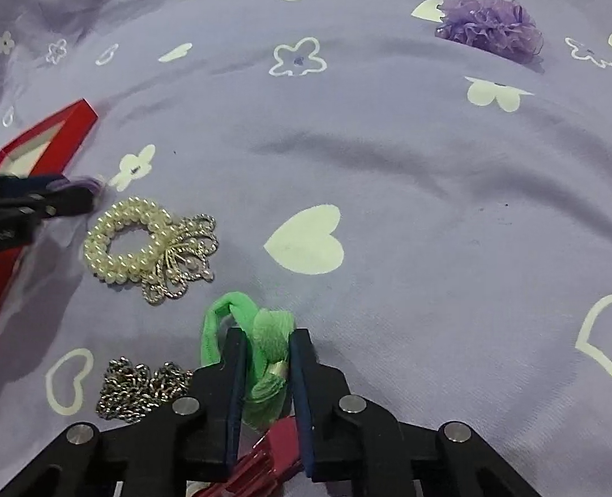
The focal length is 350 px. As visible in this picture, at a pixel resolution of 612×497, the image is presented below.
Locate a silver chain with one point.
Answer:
(138, 390)

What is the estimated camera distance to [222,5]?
0.309m

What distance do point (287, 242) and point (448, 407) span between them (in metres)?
0.097

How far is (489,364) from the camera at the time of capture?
104 millimetres

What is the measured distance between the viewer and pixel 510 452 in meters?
0.082

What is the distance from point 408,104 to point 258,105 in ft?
0.315

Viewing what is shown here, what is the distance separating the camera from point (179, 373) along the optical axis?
0.436 feet

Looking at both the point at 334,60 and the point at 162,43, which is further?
the point at 162,43

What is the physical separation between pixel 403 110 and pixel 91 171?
234mm

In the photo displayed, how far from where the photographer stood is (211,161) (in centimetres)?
19.8

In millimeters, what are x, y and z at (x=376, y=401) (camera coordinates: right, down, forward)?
(25, 52, 110)

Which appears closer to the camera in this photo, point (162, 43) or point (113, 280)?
point (113, 280)

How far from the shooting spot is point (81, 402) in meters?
0.131

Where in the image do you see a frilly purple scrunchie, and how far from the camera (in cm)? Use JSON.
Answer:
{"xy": [492, 25], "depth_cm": 17.7}

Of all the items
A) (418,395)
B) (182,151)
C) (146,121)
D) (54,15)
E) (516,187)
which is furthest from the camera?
(54,15)

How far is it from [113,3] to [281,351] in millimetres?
513

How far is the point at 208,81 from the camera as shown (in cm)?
24.5

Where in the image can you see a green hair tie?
(257, 331)

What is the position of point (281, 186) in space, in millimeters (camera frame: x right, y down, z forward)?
(-12, -31, 174)

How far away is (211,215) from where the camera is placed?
0.177 meters
